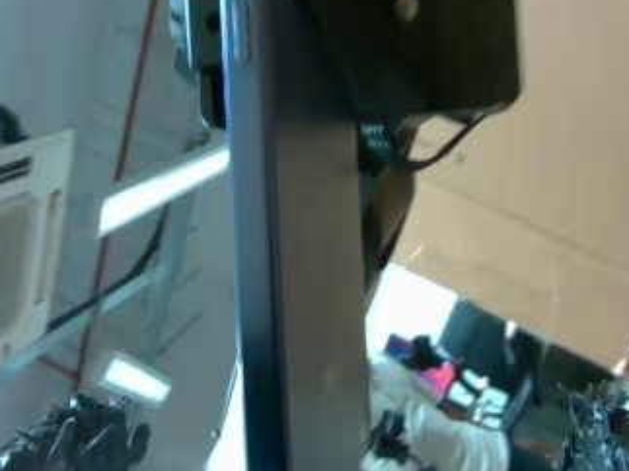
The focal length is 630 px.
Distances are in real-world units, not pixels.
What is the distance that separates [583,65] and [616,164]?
137 mm

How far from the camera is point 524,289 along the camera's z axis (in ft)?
2.926

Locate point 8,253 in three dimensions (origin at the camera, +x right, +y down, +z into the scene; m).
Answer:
(-1.019, 0.058, 2.180)

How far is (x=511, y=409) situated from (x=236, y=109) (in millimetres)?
3592

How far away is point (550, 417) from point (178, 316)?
7.096 ft

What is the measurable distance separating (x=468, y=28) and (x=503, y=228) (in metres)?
0.732

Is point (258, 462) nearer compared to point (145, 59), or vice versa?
point (258, 462)

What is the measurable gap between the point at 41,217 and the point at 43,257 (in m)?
0.178

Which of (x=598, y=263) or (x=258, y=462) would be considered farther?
(x=598, y=263)

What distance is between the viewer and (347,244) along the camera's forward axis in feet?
0.491

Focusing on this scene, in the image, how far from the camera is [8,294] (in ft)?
7.439

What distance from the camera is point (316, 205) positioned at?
5.08 inches

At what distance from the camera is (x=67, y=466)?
78 mm

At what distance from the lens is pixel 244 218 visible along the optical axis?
0.358 ft

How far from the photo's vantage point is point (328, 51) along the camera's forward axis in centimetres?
13.2

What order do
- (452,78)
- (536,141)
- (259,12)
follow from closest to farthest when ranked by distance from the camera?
(259,12), (452,78), (536,141)

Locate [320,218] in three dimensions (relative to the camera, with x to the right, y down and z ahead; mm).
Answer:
(1, -4, 130)

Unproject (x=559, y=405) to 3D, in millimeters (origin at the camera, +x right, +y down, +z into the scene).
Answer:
(1304, 900, 3320)

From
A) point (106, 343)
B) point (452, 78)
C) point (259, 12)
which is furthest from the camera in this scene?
point (106, 343)

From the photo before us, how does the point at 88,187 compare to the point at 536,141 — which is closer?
the point at 536,141

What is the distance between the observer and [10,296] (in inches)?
89.45

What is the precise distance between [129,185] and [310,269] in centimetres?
263.2

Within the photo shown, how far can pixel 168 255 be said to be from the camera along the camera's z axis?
3562 mm
